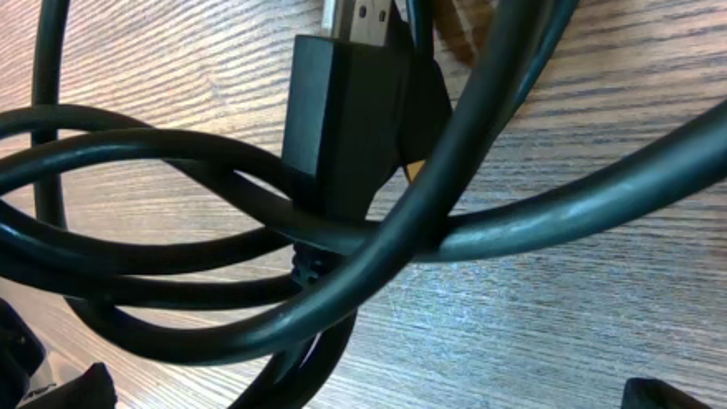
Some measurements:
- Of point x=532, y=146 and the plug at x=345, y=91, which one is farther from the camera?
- Point x=532, y=146.
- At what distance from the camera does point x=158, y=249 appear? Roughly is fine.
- 10 cm.
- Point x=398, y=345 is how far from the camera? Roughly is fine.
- 18 cm.
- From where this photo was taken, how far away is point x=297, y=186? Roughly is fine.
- 9 cm.
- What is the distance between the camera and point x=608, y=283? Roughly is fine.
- 12 cm.
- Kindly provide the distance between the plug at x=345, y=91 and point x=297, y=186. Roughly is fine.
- 2 cm.
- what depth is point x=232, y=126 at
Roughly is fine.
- 19 cm.
